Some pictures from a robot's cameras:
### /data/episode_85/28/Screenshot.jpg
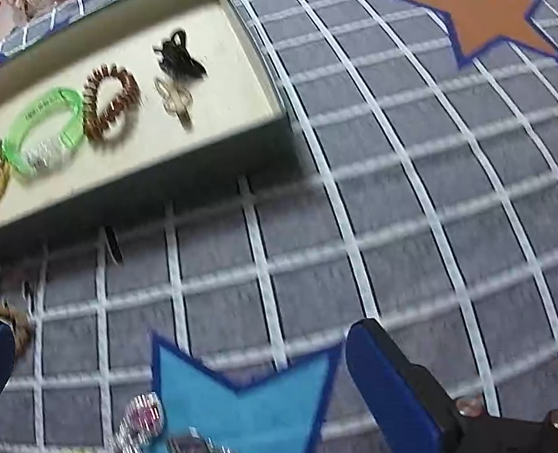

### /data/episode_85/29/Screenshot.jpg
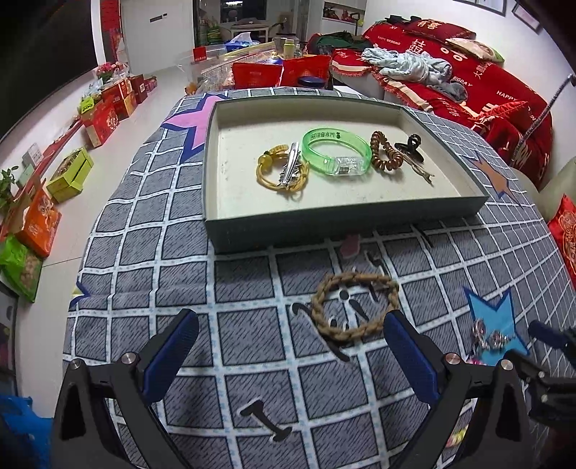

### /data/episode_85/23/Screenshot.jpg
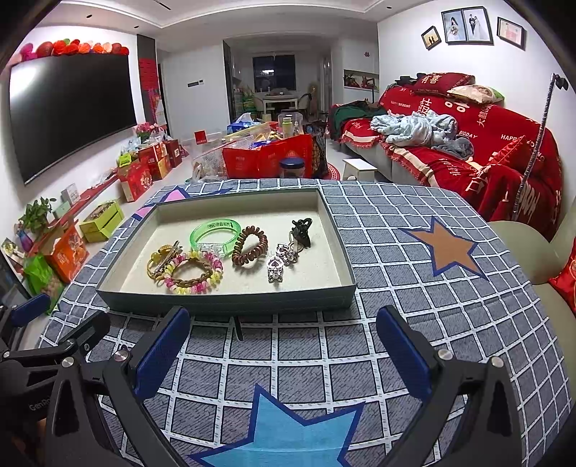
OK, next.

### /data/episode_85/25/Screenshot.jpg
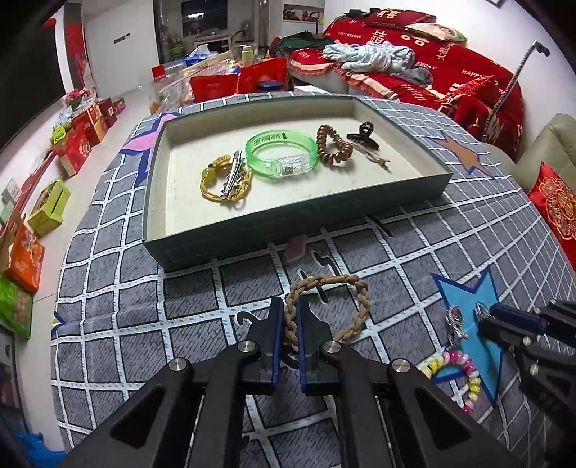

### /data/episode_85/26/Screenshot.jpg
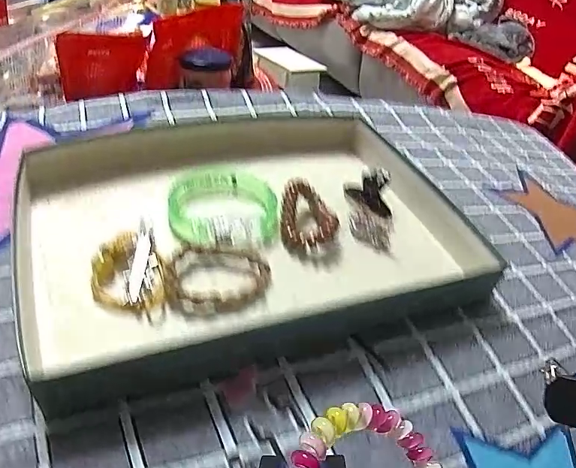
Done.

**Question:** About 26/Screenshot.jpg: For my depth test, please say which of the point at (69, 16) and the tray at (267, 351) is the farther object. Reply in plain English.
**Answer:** Of the point at (69, 16) and the tray at (267, 351), the more distant from the viewpoint is the point at (69, 16).

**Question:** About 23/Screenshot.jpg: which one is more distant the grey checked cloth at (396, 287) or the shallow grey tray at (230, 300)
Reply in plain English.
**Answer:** When the grey checked cloth at (396, 287) and the shallow grey tray at (230, 300) are compared by camera distance, the farther is the grey checked cloth.

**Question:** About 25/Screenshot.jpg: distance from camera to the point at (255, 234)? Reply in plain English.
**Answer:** The picture puts the point at (255, 234) at a depth of 14.9 cm.

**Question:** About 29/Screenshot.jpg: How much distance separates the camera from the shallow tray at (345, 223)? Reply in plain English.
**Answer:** The distance from the camera to the shallow tray at (345, 223) is 15.4 cm.

